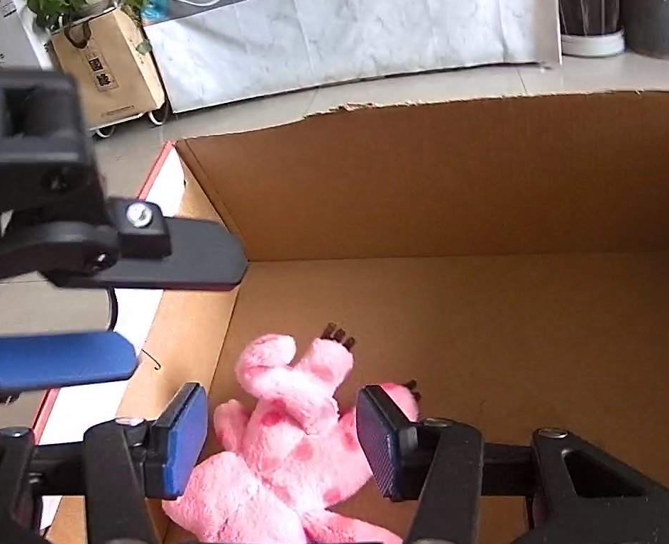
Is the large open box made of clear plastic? No, it looks like brown cardboard.
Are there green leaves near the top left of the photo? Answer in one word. Yes
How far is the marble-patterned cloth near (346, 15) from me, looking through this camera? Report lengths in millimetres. 1326 mm
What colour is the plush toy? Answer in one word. Pink
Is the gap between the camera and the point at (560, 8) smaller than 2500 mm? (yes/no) yes
